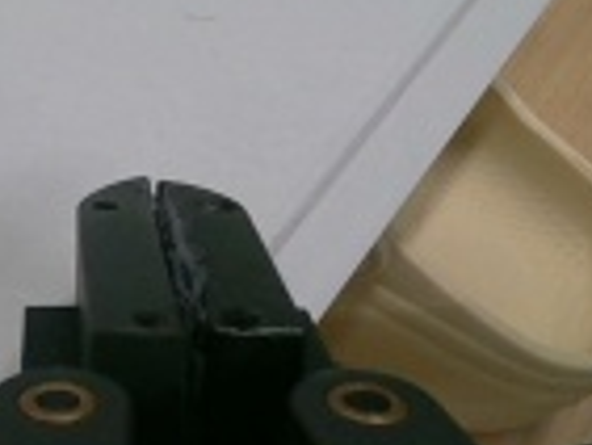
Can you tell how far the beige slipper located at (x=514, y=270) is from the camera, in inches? About 10.7 inches from the camera.
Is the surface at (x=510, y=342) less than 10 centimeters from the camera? no
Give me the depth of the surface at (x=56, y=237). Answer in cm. Maybe 11.0 centimeters.
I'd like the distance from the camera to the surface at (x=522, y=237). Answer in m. 0.280 meters.
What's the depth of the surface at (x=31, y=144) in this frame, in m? It's about 0.114 meters away.
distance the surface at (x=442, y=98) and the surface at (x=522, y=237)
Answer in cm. Estimated: 14.6 centimeters.
